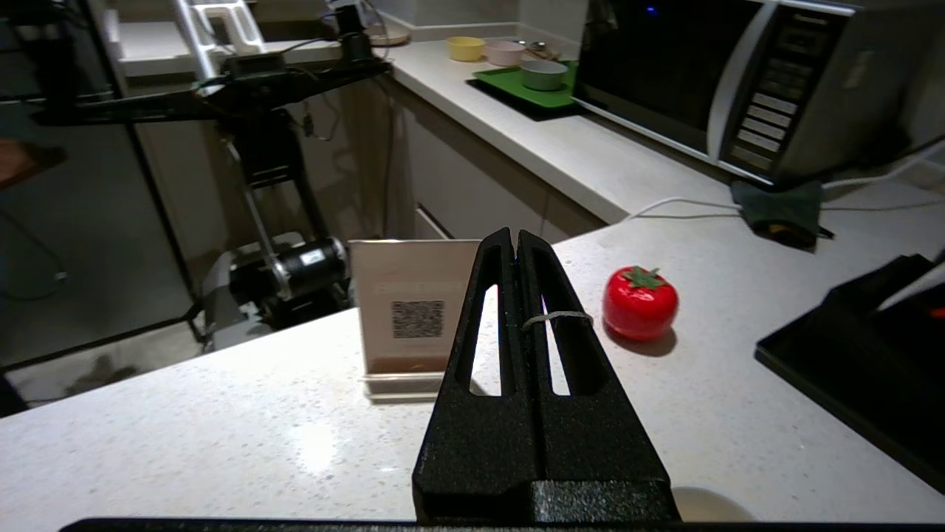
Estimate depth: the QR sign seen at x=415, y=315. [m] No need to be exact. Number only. 0.41
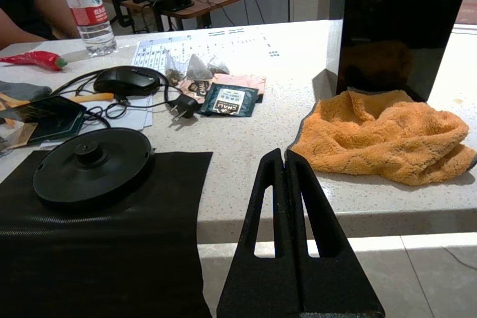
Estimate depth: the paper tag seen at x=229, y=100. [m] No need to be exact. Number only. 0.45
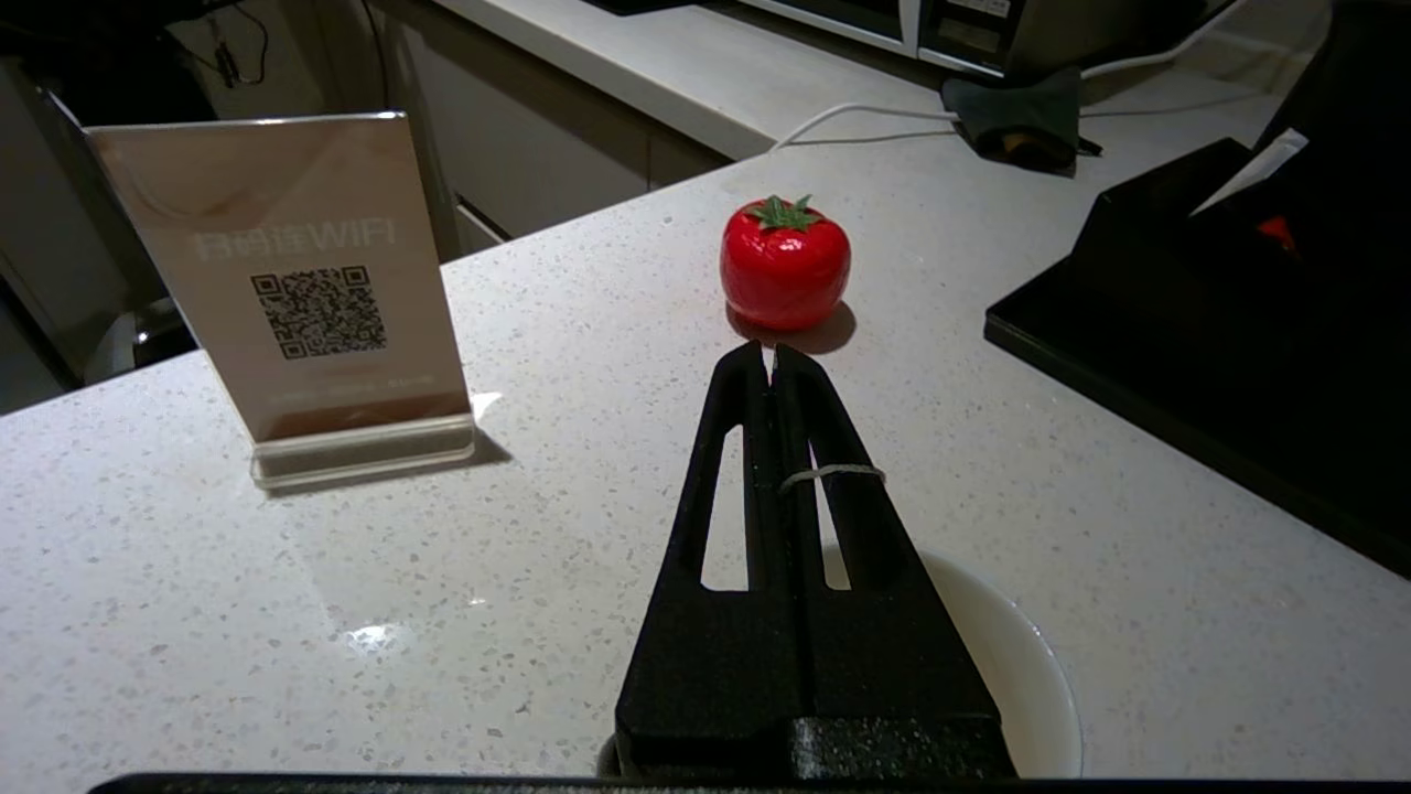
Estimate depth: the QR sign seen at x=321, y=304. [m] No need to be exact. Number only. 0.30
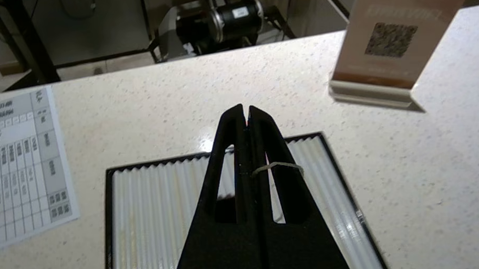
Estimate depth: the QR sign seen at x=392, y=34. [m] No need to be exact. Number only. 0.37
